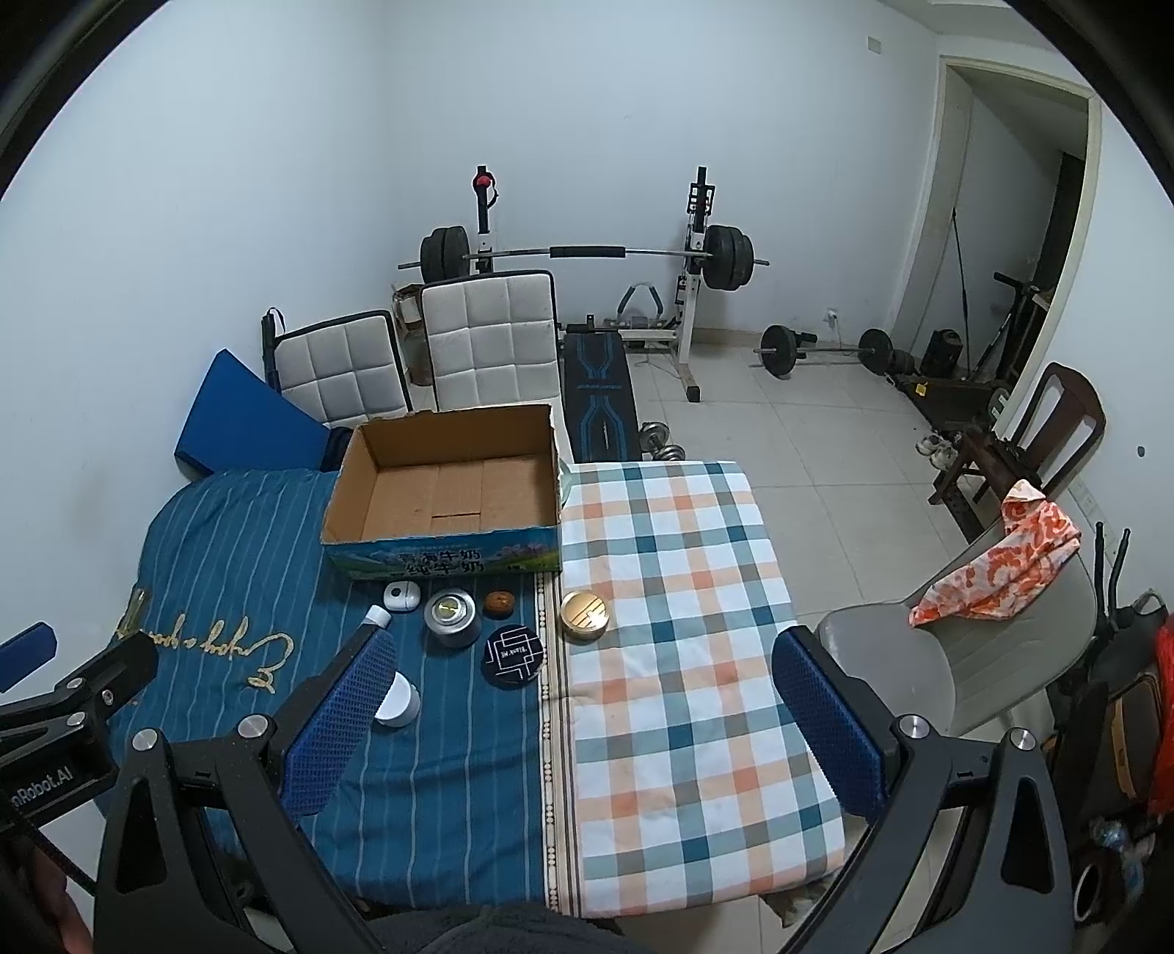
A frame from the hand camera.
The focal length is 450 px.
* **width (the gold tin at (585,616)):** 6.3 centimetres
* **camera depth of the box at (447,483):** 73.6 centimetres
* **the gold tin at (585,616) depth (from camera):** 56.5 centimetres
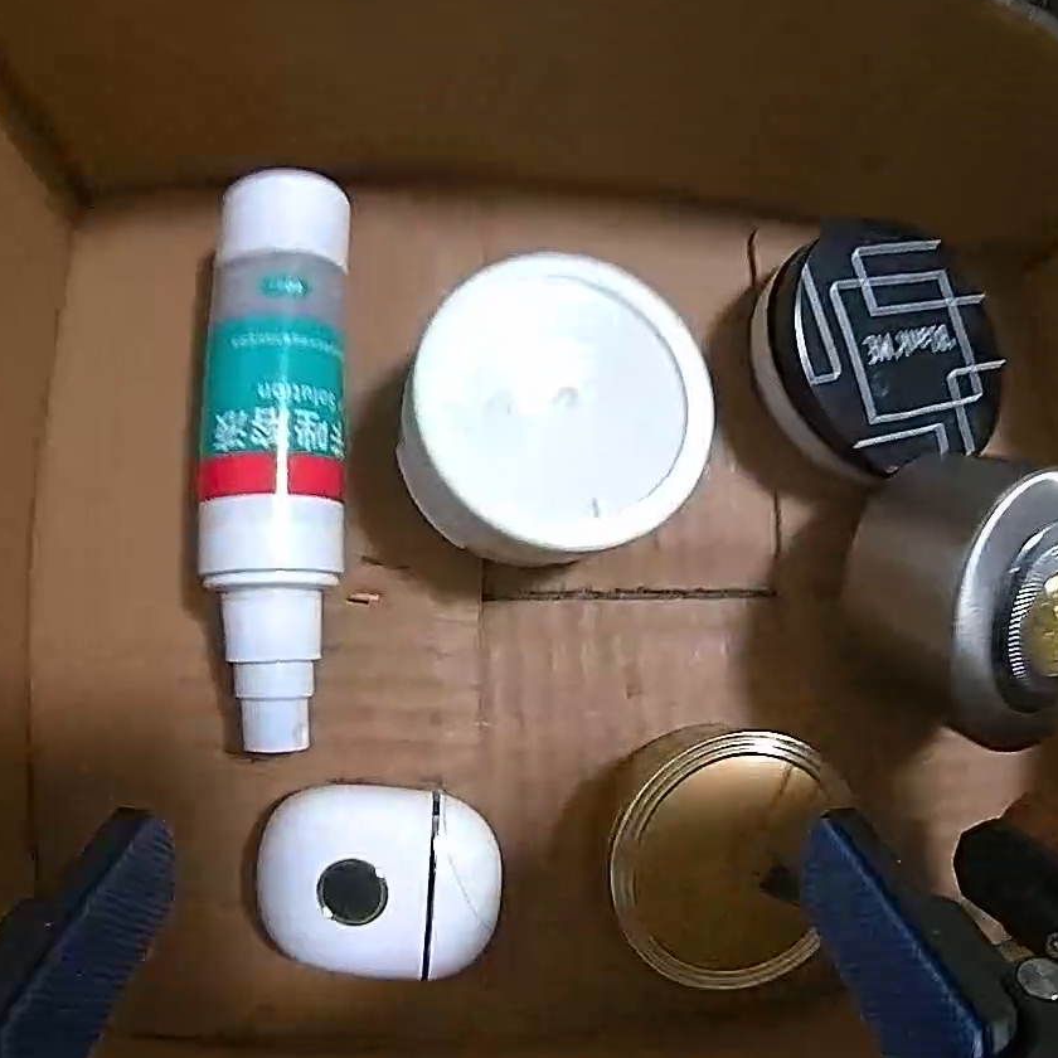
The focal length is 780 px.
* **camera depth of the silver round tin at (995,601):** 13.6 centimetres
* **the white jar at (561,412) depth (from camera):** 15.4 centimetres
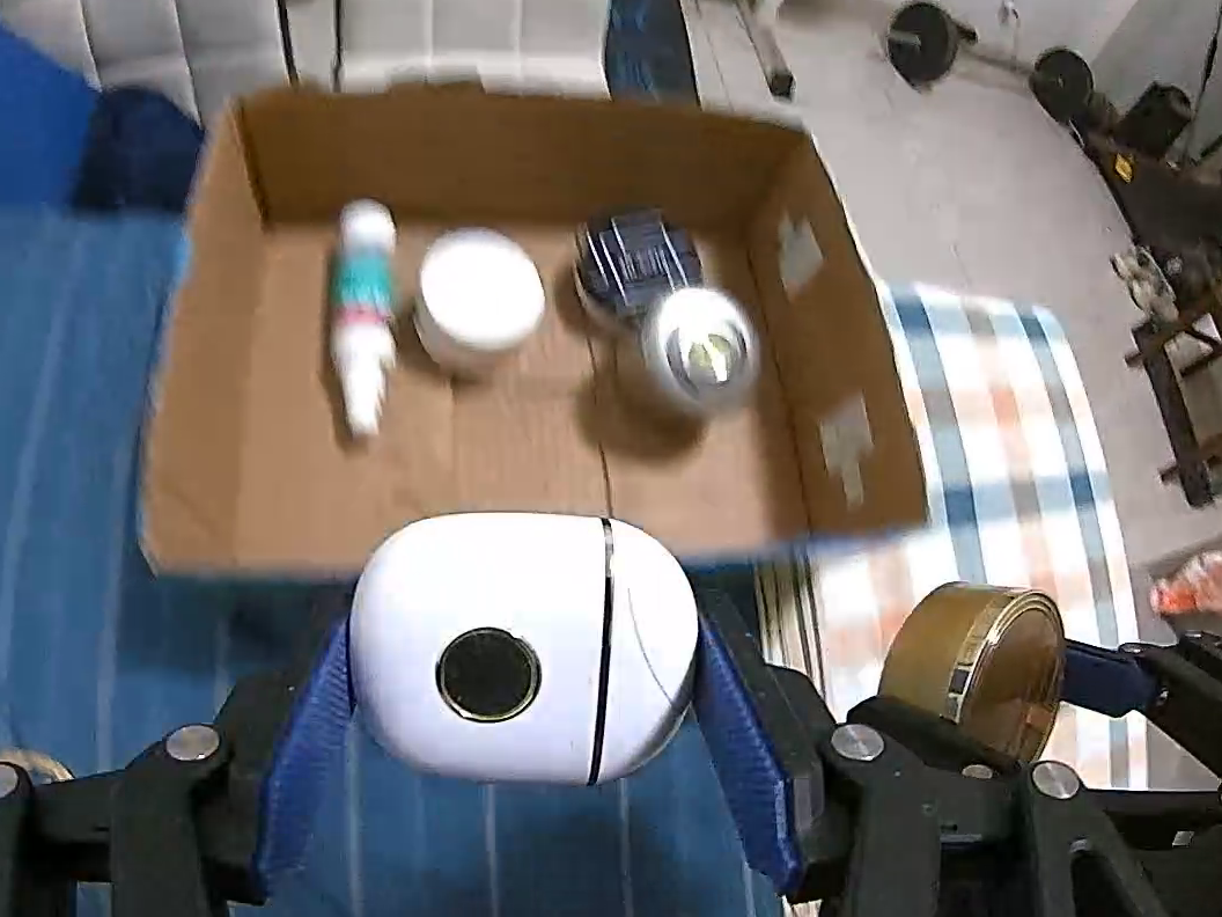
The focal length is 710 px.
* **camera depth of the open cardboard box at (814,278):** 37.3 centimetres
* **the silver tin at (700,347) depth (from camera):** 34.9 centimetres
